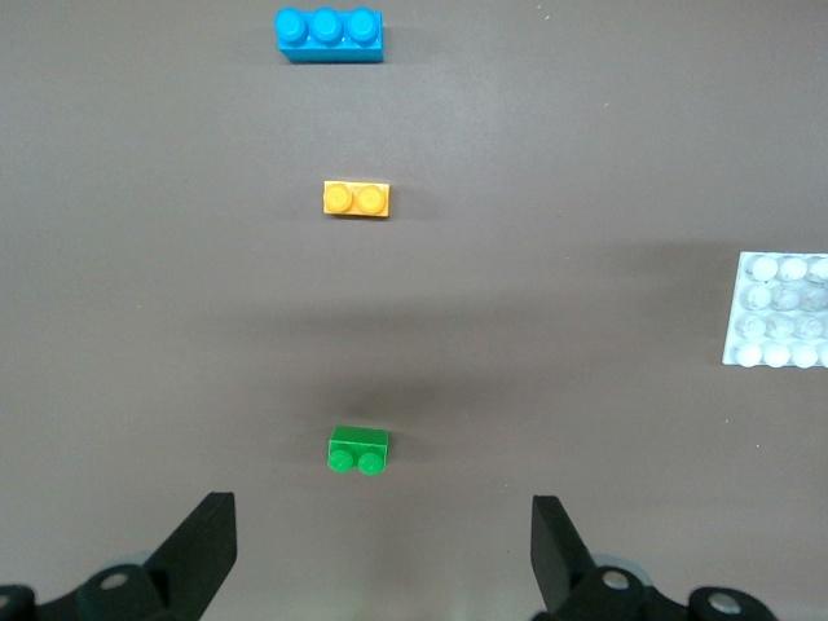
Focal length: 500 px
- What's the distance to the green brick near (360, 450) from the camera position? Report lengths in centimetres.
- 53.8 cm
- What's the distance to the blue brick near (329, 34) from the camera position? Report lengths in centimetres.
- 43.8 cm
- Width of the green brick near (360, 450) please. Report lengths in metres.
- 0.062 m
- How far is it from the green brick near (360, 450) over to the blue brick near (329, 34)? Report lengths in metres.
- 0.405 m
